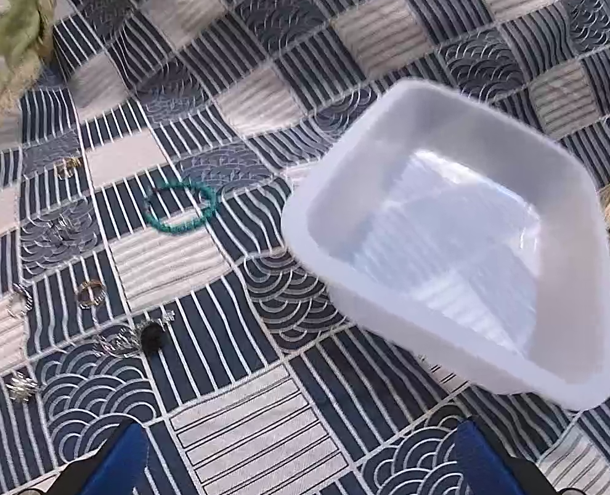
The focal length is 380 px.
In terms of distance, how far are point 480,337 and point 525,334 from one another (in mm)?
119

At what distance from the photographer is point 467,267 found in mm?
277

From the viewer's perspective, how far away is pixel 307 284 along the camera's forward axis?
250mm

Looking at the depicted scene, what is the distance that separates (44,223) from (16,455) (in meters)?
0.191

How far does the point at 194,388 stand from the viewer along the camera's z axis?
0.193 m

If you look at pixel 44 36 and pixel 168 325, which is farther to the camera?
pixel 44 36

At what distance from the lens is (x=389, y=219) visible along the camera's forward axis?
0.300m

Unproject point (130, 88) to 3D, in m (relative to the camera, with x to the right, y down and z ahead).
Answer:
(-0.198, -0.192, 0.383)

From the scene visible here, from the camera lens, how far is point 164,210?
28.4 cm

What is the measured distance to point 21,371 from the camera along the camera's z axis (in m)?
0.182

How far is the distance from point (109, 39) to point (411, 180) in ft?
1.221

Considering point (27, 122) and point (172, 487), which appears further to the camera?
point (27, 122)

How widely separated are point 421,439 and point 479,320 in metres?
0.100

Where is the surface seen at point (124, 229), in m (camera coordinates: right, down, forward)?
(-0.137, -0.018, 0.268)

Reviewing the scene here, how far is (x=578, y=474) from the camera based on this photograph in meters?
0.164

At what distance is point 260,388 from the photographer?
0.199m

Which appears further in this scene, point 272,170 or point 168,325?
point 272,170
